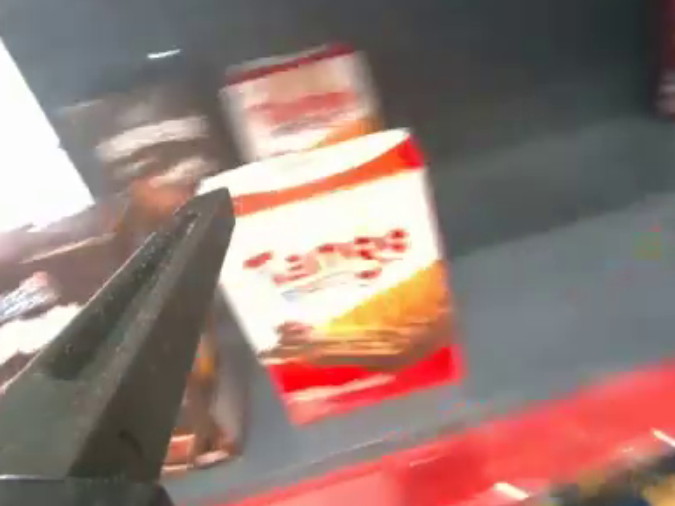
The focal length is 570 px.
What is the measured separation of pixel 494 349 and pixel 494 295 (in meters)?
0.045

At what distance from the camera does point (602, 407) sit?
273mm

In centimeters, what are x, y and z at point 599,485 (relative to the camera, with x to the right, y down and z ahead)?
(12.4, 11.1, 25.6)

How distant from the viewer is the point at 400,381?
0.288m

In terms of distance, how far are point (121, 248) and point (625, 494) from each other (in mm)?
245

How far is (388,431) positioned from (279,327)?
0.080 metres

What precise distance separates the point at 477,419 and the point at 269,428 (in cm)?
10.9

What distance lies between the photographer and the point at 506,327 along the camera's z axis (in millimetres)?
320

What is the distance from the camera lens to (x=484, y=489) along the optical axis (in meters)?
0.277

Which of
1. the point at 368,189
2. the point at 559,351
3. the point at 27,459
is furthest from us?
the point at 559,351

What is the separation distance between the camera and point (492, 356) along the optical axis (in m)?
0.305

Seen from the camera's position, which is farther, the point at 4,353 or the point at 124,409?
the point at 4,353

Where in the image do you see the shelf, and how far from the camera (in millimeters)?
[585, 274], 338 millimeters

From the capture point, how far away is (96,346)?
0.088 metres

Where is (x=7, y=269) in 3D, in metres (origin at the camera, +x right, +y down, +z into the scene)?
(-0.120, 0.006, 0.225)

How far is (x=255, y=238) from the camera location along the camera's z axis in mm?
228

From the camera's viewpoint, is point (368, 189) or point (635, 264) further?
point (635, 264)

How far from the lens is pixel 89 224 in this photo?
23.4cm
